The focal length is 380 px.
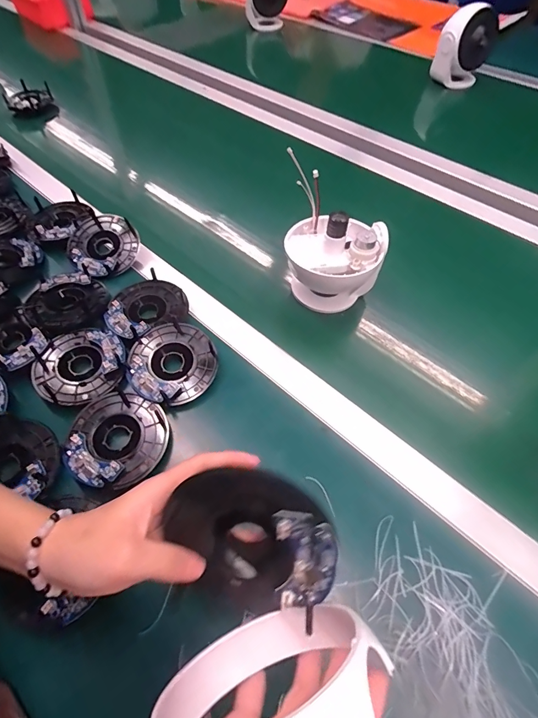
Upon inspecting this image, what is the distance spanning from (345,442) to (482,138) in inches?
35.51

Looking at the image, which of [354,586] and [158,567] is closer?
[158,567]

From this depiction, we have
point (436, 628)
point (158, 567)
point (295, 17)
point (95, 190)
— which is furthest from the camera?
point (295, 17)

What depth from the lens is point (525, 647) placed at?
317 millimetres

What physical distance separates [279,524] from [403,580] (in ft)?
0.668

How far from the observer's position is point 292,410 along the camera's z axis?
42.5 centimetres

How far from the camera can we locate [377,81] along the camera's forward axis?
3.901ft

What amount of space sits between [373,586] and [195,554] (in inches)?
7.41

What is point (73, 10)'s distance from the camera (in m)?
0.993

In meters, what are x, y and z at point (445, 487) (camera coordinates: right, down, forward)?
(0.179, 0.133, 0.403)

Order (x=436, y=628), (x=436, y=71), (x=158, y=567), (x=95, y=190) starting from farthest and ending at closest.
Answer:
1. (x=95, y=190)
2. (x=436, y=71)
3. (x=436, y=628)
4. (x=158, y=567)

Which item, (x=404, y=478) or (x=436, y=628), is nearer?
(x=436, y=628)

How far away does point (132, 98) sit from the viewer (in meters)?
1.136

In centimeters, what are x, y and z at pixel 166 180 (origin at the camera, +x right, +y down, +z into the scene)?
(-40.7, -69.4, 144.0)

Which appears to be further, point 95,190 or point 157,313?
point 95,190

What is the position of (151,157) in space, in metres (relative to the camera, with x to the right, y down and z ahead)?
(-0.435, -0.734, 1.343)

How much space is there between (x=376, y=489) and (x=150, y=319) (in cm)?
32.5

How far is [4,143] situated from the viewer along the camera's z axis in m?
0.664

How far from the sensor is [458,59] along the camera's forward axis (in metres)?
0.811

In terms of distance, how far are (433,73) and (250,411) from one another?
897 millimetres

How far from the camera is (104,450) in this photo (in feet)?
1.253

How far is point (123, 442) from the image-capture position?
38.5 cm

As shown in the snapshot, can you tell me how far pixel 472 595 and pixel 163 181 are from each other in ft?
5.030
